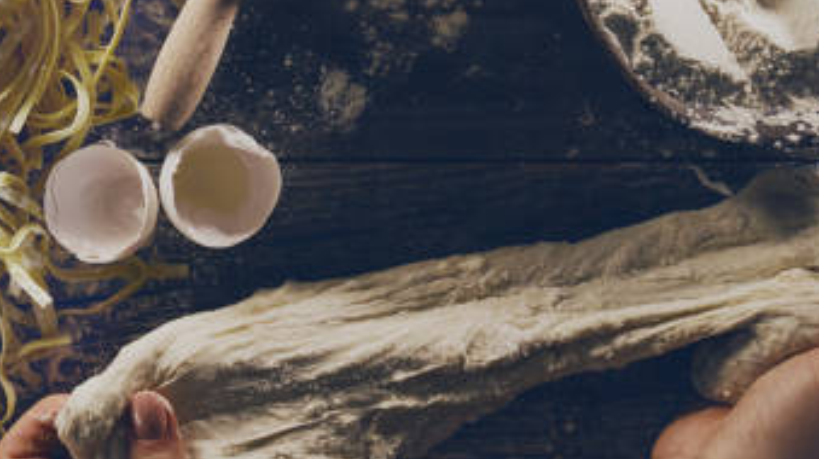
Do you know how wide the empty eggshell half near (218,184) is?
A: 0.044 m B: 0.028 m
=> A
